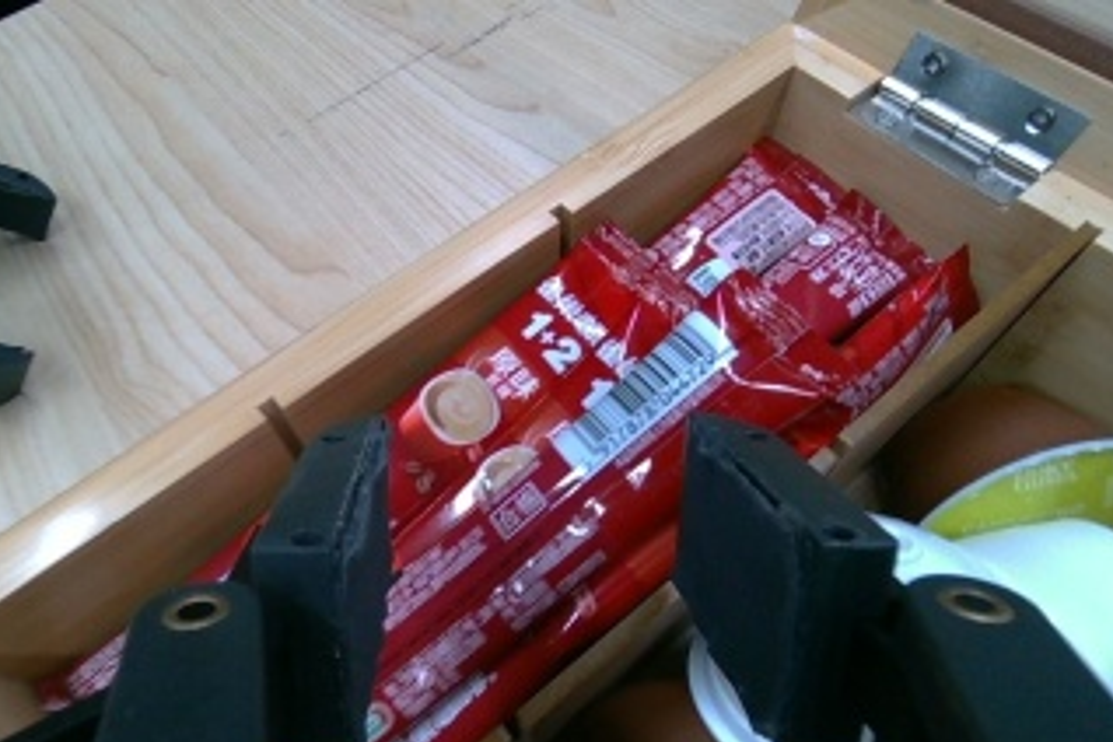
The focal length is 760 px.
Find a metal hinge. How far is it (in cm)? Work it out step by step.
Location: (974, 113)
Edge pixels: (893, 70), (1052, 165)
Size in the image = √((1052 - 893)² + (165 - 70)²) = 185 px
Real size ≈ 3.7 cm
Depth = focal length × real size / size in the image = 760 × 3.7 / 185 = 15.2 cm
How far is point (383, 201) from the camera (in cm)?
26.0
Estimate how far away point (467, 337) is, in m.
0.16
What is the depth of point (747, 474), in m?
0.08
